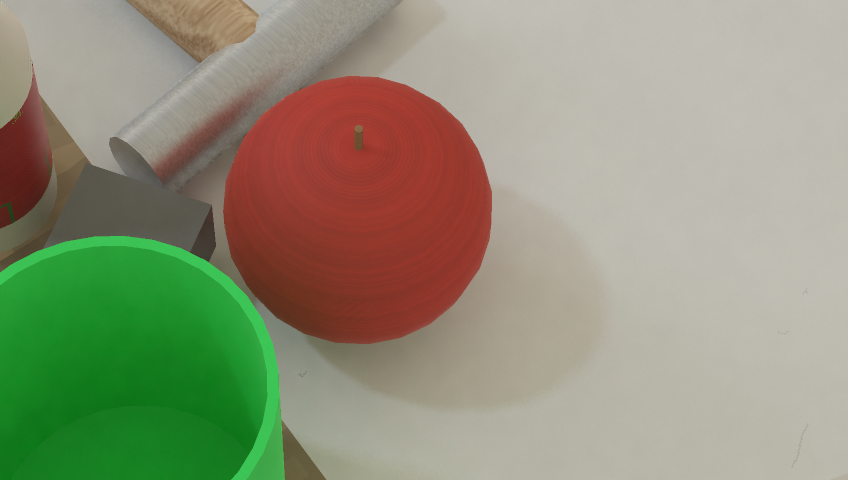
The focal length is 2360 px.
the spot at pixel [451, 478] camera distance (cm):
72.0
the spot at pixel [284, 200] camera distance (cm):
68.6
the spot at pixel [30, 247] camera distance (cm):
75.3
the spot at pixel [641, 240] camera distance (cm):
76.2
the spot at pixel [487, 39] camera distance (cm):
79.7
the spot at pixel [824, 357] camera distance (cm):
74.3
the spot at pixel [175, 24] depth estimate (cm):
77.3
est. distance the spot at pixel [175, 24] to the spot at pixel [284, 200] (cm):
11.3
